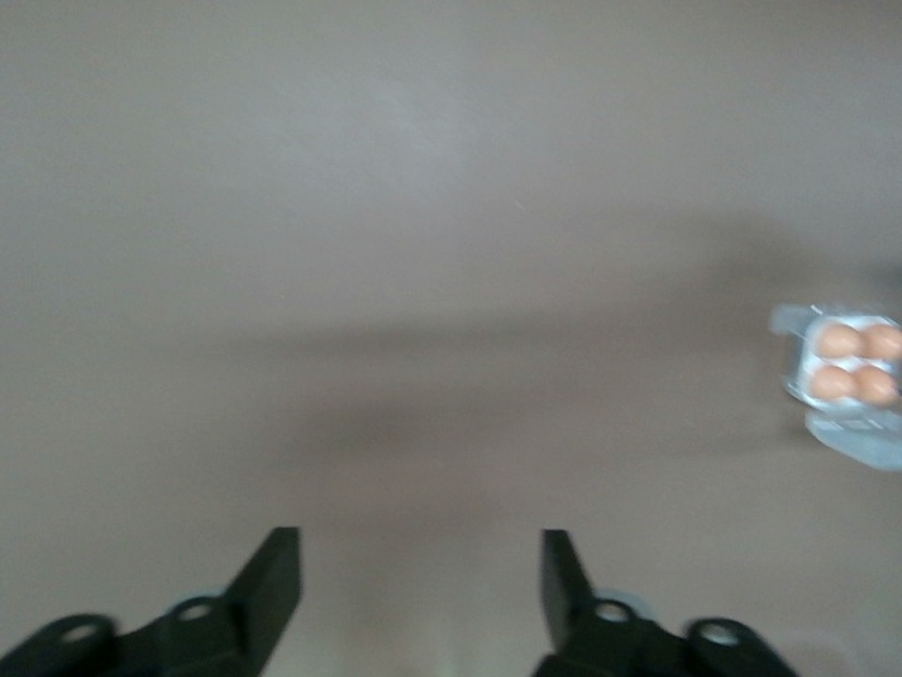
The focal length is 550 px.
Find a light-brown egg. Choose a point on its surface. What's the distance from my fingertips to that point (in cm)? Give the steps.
Where the fingertips would meet: at (421, 551), depth ≈ 16.4 cm
Light-brown egg: at (832, 381), depth ≈ 56.8 cm
Ahead = object depth - fingertip depth = 56.8 - 16.4 = 40.4 cm
Right of the fingertips ≈ 40.6 cm
Down from the fingertips ≈ -2.3 cm
Distance = sqrt(ahead^2 + right^2 + down^2) = sqrt(40.4^2 + 40.6^2 + (-2.3)^2) = 57.3 cm
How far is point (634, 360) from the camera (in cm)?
59.4
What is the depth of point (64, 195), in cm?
49.3
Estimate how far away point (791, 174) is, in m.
0.56
